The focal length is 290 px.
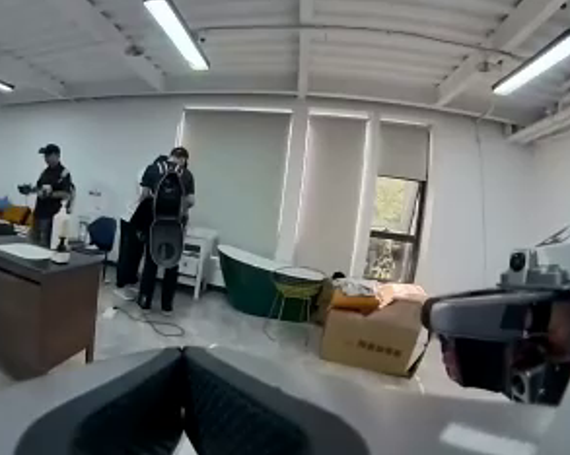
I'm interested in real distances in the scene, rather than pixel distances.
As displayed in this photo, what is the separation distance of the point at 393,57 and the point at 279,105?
5.486 ft

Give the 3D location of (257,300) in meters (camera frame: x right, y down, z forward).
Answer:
(-0.288, 0.838, 3.358)

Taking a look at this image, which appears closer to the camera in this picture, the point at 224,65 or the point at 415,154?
the point at 224,65

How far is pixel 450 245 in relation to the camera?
159.38 inches

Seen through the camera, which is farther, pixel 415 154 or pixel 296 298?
pixel 415 154

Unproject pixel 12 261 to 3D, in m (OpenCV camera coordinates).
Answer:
(-1.286, 0.197, 1.013)

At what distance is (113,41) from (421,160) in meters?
4.17

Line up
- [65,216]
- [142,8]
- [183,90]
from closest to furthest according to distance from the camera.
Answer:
[65,216] < [142,8] < [183,90]

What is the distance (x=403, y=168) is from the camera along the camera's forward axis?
13.627 feet

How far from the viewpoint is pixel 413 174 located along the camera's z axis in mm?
4158

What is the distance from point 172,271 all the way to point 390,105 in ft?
11.78

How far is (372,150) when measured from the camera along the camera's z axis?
408.8 centimetres

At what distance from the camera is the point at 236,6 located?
2251mm

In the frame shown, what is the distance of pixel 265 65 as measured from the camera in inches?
137.23

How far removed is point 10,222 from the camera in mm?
3590

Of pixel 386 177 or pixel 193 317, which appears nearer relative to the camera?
pixel 193 317

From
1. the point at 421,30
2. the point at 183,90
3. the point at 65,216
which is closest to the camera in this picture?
the point at 65,216

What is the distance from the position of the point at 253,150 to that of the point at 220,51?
1489mm

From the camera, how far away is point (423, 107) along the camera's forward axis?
158.04 inches

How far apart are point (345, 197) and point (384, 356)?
2280 mm

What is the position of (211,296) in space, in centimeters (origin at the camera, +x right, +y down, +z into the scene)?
(-92.4, 91.4, 369.9)

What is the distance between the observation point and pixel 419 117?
158.48 inches

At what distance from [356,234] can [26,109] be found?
622.9 cm
